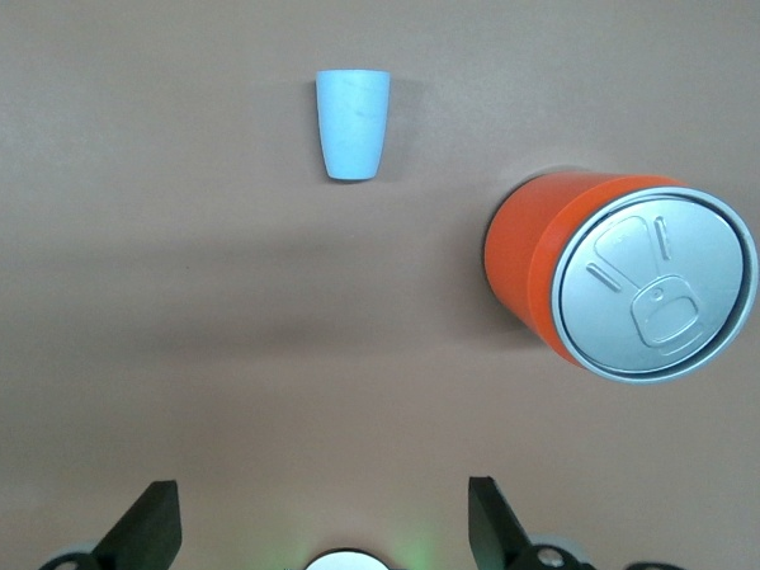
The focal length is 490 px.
If I'm the end effector, what's the offset to the cup at [354, 123] from my fingertips in millimeters? Return JSON. Positive means right and up and forward.
=> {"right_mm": 12, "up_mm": 205, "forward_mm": 359}
